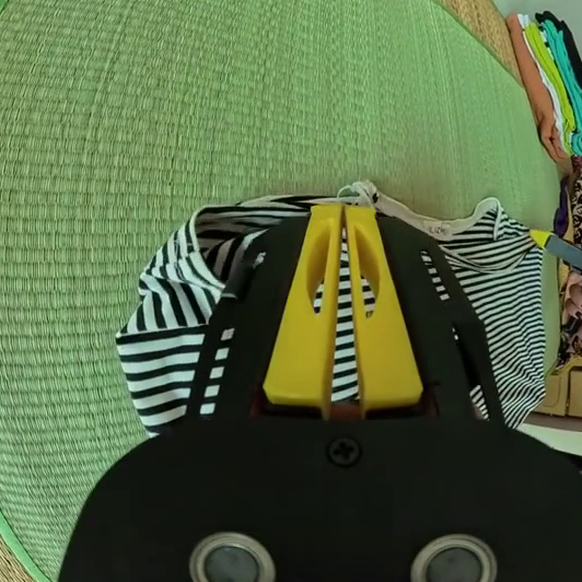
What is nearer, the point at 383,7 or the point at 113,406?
the point at 113,406

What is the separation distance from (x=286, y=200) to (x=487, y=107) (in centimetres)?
50.8

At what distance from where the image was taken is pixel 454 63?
0.37 metres

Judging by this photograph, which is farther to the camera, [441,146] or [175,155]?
[441,146]

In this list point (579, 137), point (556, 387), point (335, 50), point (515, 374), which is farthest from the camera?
point (556, 387)

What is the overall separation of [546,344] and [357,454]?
0.83 meters

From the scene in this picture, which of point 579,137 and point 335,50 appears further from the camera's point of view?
point 579,137

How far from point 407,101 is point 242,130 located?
0.23m

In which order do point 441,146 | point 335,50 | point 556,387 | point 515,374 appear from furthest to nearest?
point 556,387 → point 515,374 → point 441,146 → point 335,50

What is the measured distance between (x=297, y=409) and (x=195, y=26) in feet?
0.89

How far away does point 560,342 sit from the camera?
673mm

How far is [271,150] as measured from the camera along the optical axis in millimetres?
228

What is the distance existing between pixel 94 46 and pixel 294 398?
0.814ft

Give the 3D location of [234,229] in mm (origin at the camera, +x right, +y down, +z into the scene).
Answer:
(-38, -40, 204)

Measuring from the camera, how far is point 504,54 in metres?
0.52

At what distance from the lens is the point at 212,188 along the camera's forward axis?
0.682 feet

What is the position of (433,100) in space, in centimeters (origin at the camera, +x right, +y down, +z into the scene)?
(19.5, -26.0, 33.8)

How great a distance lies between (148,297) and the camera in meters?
0.18

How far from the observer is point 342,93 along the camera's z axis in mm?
259

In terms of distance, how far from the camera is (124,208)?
0.597ft

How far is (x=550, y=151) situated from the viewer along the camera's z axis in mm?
660

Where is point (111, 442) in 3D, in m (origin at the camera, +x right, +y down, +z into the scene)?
(-0.123, 0.107, 0.182)

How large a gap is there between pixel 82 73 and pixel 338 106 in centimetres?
22.6
